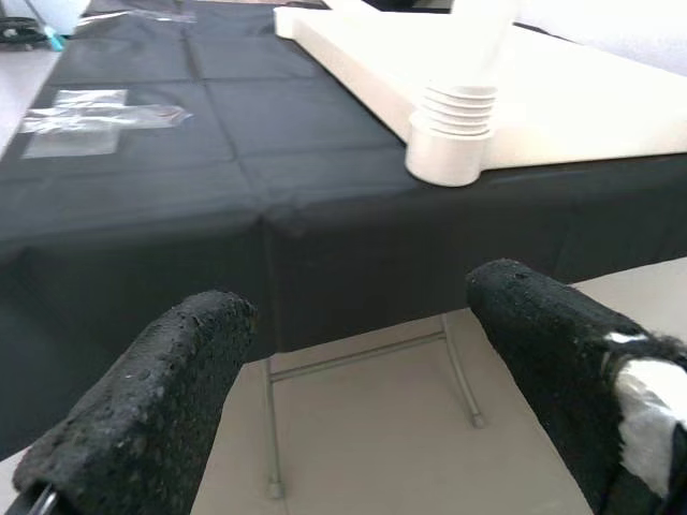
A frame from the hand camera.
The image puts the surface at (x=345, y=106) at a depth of 16.5 inches.
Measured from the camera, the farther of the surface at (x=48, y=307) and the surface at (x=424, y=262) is the surface at (x=424, y=262).
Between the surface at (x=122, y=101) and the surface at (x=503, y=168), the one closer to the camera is the surface at (x=503, y=168).
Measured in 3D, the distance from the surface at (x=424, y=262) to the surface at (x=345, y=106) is 7.7 inches.
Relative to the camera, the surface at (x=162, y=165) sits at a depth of 11.9 inches.
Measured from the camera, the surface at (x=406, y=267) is 12.0 inches away.
